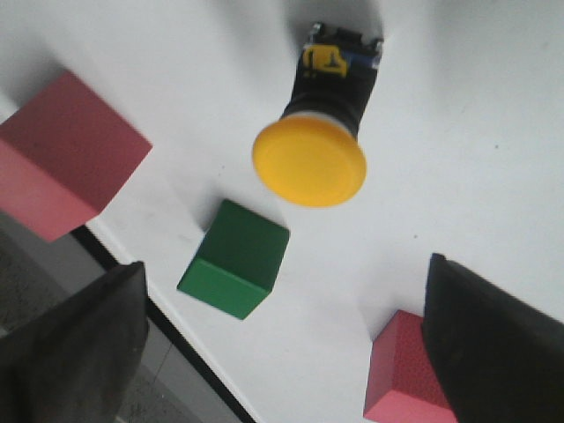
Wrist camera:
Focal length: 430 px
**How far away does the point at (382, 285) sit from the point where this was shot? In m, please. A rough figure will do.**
That's 0.29 metres.

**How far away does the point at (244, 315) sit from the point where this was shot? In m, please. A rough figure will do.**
That's 0.27 metres.

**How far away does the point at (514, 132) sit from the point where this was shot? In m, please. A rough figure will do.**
That's 0.19 metres.

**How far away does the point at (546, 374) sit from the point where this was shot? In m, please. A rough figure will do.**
That's 0.07 metres.

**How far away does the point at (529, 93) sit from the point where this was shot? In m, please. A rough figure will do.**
That's 0.17 metres.

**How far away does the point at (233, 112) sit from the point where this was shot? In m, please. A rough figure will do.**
That's 0.22 metres.

